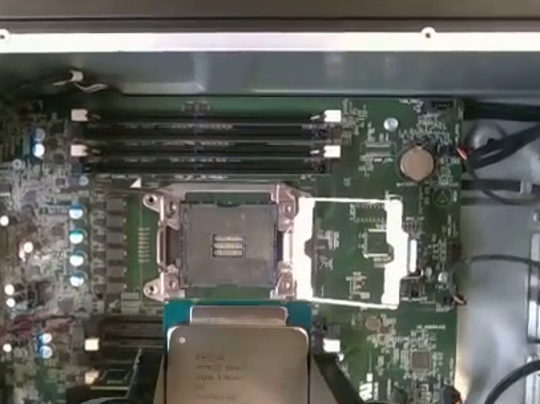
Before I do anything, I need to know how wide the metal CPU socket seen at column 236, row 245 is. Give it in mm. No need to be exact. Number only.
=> 57
